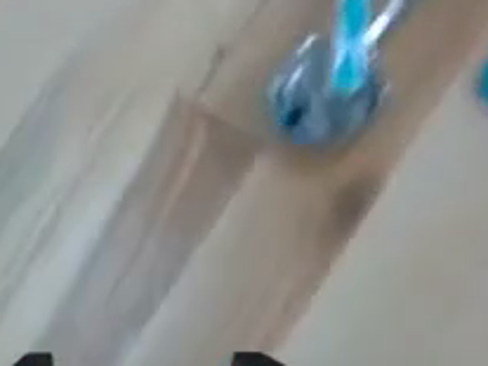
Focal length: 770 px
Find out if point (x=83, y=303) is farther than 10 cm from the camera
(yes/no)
Yes.
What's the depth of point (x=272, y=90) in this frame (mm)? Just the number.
291
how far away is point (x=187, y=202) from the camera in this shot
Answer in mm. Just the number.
288
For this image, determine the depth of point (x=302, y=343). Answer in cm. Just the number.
27.2
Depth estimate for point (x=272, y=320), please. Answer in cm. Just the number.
27.4
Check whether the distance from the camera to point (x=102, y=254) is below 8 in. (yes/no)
No.
